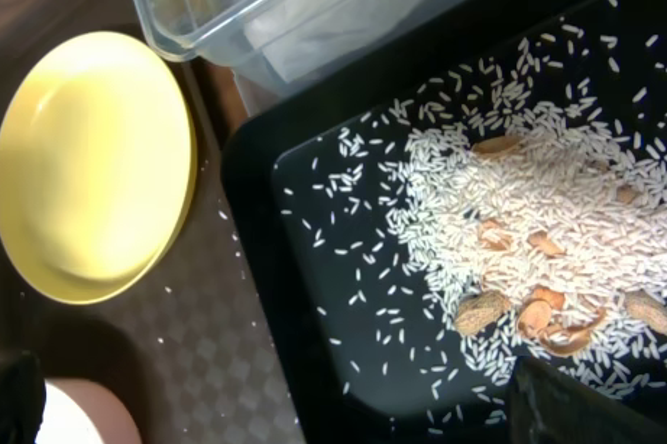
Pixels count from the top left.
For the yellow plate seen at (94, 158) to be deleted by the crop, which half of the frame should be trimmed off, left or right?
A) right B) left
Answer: B)
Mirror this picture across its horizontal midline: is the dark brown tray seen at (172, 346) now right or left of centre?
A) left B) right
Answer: A)
